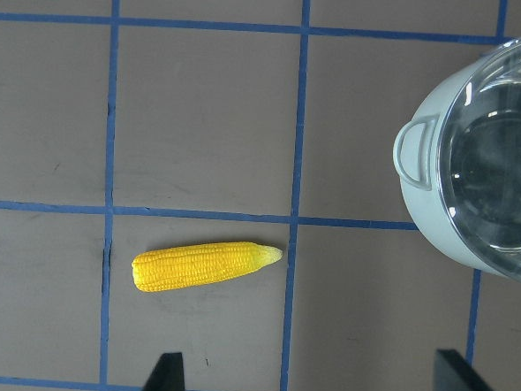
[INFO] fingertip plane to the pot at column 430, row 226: 26.9 centimetres
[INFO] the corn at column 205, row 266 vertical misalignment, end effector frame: 4.0 centimetres down
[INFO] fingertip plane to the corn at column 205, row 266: 32.4 centimetres
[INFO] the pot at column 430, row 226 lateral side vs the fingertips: Right
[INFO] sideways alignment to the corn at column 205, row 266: 9.4 centimetres left
